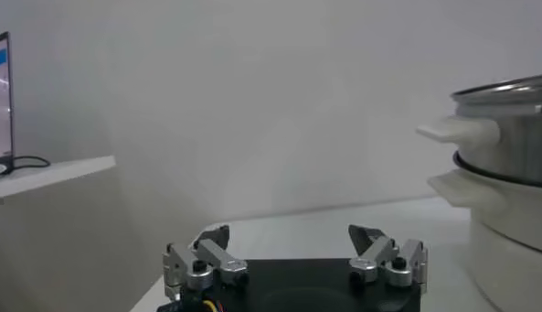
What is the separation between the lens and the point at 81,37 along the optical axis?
28.04 inches

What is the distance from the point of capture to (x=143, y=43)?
2.246 ft

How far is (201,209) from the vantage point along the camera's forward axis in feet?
2.404

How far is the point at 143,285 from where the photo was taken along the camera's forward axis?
811 millimetres

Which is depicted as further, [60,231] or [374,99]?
[60,231]

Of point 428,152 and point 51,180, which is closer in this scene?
point 51,180

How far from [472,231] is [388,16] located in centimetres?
43.3

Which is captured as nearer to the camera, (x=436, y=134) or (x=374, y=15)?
(x=436, y=134)

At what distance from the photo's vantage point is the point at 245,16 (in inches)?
24.82

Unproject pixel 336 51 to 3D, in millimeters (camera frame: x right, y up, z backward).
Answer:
(133, 210, -608)

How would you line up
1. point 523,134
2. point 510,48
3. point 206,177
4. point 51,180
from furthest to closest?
point 206,177 > point 510,48 > point 51,180 > point 523,134

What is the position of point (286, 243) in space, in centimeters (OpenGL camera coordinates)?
(2.8, -15.7, -53.6)

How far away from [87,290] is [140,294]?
17.1cm

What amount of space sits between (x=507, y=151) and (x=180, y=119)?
618mm

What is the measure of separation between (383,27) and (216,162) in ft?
1.483

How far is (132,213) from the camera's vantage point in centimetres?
77.4

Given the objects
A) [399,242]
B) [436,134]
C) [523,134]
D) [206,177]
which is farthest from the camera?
[206,177]

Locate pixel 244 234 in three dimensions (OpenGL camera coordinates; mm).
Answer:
(-55, -161, -616)

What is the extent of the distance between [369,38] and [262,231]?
43.9 cm

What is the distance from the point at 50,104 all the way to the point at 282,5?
0.625 meters

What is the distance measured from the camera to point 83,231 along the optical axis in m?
0.815

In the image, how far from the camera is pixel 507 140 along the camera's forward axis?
0.770 ft

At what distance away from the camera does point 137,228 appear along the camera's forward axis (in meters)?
0.779
